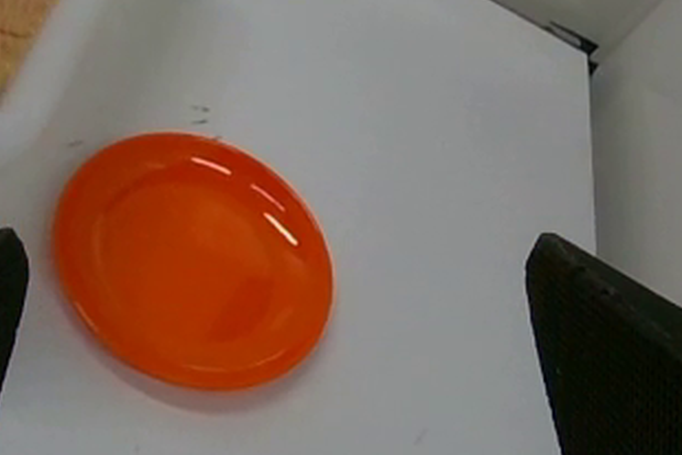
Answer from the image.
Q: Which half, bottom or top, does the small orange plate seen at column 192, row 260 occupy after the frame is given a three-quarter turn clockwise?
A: Bottom.
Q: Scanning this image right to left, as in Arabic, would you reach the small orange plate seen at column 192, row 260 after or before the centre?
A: After.
